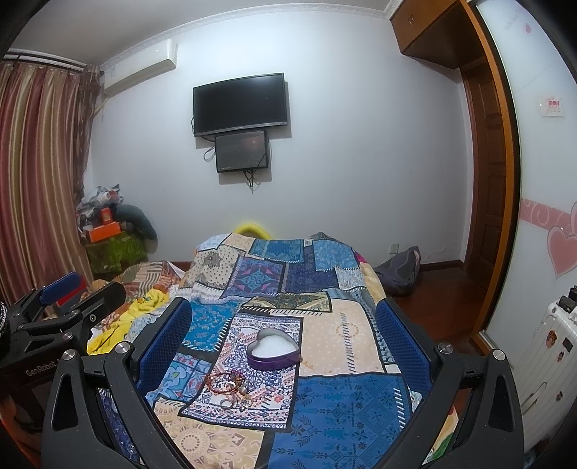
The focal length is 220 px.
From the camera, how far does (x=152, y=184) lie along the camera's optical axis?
1.68 m

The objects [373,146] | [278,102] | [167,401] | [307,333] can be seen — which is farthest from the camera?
[373,146]

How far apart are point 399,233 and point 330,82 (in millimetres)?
1344

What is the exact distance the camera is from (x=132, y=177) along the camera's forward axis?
65.56 inches

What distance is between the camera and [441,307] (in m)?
1.29

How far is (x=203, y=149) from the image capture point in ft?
5.20

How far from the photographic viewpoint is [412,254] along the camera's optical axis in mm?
1510

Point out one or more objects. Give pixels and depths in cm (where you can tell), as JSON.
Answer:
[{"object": "bag", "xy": [400, 271], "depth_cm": 145.7}, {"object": "white suitcase", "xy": [544, 360]}]

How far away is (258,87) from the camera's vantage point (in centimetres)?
135.5

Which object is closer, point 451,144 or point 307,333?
point 307,333

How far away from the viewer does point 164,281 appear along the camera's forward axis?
3.666ft

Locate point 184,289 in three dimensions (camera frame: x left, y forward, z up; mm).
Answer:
(378, 798, -197)

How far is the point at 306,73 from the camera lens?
4.460 ft

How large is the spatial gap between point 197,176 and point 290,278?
1.24 m

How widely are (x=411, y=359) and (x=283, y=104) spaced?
1.66m

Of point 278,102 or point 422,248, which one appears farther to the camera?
point 422,248

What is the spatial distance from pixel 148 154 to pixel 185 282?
1.42 m

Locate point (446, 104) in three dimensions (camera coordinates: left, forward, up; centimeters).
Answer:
(-148.8, 130.0, 120.4)
